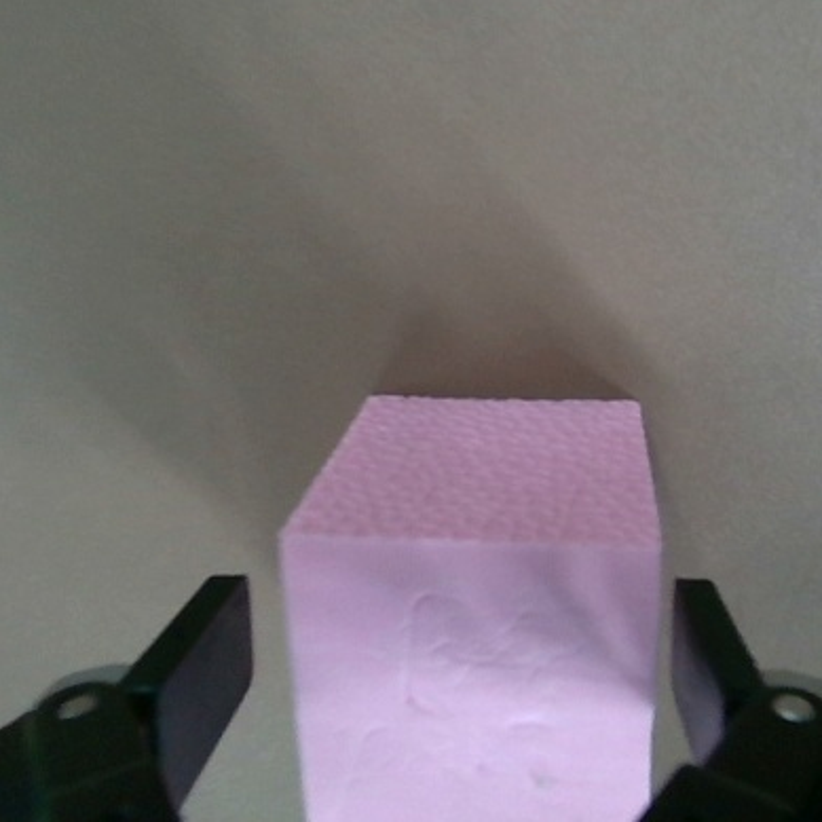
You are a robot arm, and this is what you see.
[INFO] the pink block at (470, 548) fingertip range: 5.1 centimetres
